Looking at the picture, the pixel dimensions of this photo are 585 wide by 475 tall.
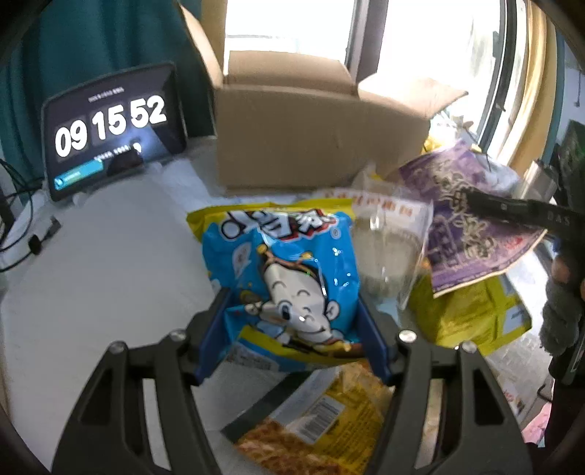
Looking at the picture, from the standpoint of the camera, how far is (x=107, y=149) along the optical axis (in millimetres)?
228

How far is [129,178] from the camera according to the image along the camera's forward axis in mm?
263

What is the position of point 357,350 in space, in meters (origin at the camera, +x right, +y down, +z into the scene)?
(0.031, 0.054, 0.092)

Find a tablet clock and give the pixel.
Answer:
(109, 131)

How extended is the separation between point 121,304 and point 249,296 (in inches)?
5.13

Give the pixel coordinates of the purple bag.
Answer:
[460,219]

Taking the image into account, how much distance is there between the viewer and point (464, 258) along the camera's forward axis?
0.127m

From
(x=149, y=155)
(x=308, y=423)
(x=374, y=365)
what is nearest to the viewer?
(x=374, y=365)

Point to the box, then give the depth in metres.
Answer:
(314, 138), 0.214 metres

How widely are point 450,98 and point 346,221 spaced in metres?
0.300

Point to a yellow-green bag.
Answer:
(471, 314)

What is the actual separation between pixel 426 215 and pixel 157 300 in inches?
8.95

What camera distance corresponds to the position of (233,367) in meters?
0.128

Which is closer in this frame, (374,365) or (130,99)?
(374,365)

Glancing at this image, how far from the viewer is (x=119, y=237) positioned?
0.188m

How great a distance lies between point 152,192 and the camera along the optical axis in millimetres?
244

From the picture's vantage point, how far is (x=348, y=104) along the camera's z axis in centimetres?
19.4

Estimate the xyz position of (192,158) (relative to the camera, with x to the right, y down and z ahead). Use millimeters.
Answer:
(-154, -122, 314)

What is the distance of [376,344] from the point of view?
0.076 meters

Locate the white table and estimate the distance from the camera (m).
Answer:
(109, 274), 0.156 m

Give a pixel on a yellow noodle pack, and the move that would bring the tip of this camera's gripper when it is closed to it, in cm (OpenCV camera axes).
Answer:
[329,420], offset (2.3, 7.6, -3.1)

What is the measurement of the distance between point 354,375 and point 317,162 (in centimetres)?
20.6

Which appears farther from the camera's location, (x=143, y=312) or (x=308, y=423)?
(x=143, y=312)
